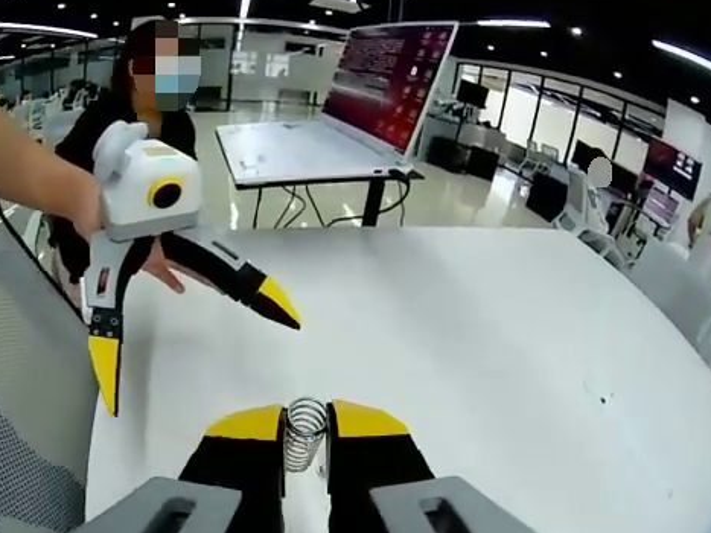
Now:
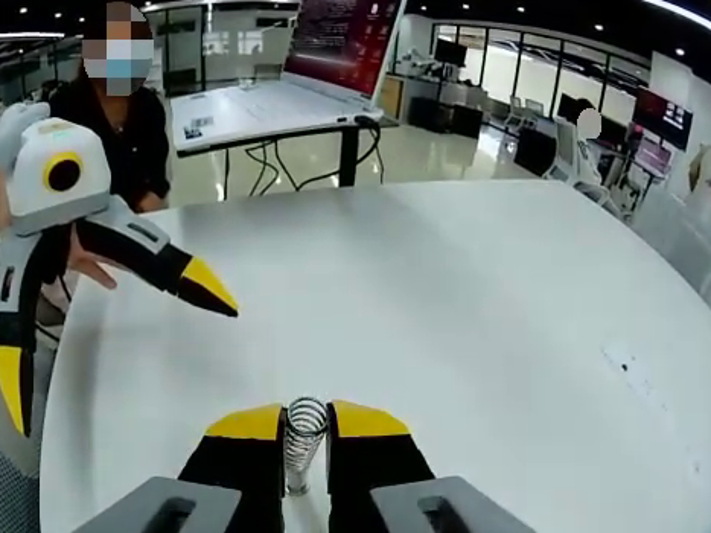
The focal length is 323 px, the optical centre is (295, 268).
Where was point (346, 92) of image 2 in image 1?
[382, 144]
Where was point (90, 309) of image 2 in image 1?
[143, 314]
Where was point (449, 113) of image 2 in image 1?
[466, 153]
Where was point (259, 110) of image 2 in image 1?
[304, 152]
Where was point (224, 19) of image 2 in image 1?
[254, 39]
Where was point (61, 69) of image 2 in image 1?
[90, 69]
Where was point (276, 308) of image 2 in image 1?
[313, 329]
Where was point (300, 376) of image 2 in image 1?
[334, 385]
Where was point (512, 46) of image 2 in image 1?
[532, 89]
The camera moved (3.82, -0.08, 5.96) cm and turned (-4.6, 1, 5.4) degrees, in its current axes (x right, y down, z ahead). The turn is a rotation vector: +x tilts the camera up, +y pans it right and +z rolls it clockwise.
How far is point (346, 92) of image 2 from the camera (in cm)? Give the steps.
In image 1: (382, 144)
Lens distortion: too large to triangulate
Estimated depth ≈ 40.4 cm
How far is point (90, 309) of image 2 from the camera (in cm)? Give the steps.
In image 1: (143, 314)
Lens distortion: too large to triangulate
Estimated depth ≈ 30.2 cm
